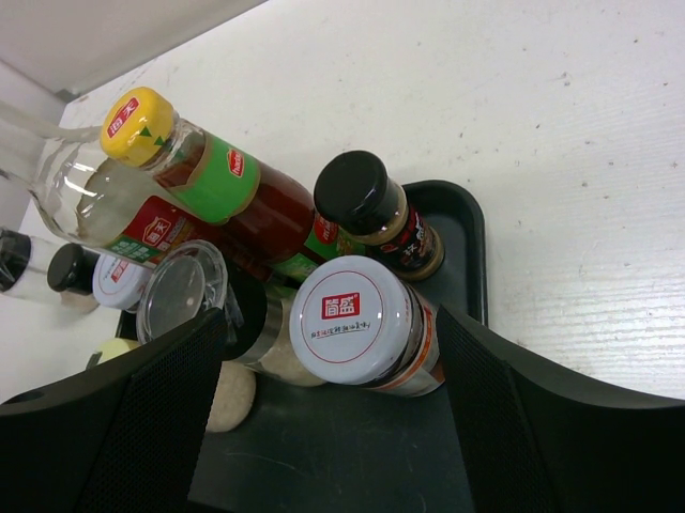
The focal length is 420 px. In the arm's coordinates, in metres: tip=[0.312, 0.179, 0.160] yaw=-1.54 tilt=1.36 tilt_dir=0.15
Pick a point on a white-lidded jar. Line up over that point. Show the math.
White-lidded jar: pixel (362, 328)
Going straight down, the gripper lands at: (386, 343)
Offset right in the picture ≈ -0.010 m
Offset up in the picture ≈ 0.007 m
Picture right, in the arm's axes = (cos(yaw), sin(yaw)) = (cos(-1.54), sin(-1.54)) = (0.031, -1.000)
Picture up, in the arm's axes = (-sin(yaw), cos(yaw)) = (1.000, 0.031)
Move = offset right * picture right + offset up * picture up = -0.010 * (0.031, -1.000) + 0.007 * (1.000, 0.031) = (0.007, 0.010) m
Target = tip + move = (0.312, 0.179) + (0.007, 0.010) = (0.319, 0.189) m
Length of the move = sqrt(0.007^2 + 0.010^2) = 0.012 m
Lined up before the move (within 0.02 m)? 0.012 < 0.02, so yes
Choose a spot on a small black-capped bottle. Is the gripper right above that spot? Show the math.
Small black-capped bottle: pixel (355, 195)
Going straight down, the gripper lands at: (386, 343)
Offset right in the picture ≈ -0.005 m
Offset up in the picture ≈ 0.071 m
Picture right, in the arm's axes = (cos(yaw), sin(yaw)) = (cos(-1.54), sin(-1.54)) = (0.031, -1.000)
Picture up, in the arm's axes = (-sin(yaw), cos(yaw)) = (1.000, 0.031)
Move = offset right * picture right + offset up * picture up = -0.005 * (0.031, -1.000) + 0.071 * (1.000, 0.031) = (0.071, 0.007) m
Target = tip + move = (0.312, 0.179) + (0.071, 0.007) = (0.383, 0.186) m
Length of the move = sqrt(0.071^2 + 0.007^2) = 0.071 m
Lined up (within 0.02 m)? 0.071 >= 0.02, so no
